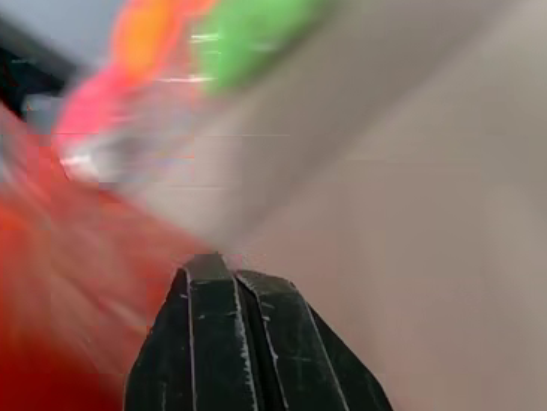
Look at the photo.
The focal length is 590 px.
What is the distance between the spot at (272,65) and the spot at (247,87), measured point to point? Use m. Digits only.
0.019
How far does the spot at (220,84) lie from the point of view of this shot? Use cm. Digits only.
34.9
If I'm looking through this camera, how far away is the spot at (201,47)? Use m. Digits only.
0.346
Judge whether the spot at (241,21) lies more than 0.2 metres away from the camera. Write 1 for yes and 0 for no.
1
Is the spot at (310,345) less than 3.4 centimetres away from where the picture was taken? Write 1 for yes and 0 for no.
0
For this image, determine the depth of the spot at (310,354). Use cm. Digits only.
7.0
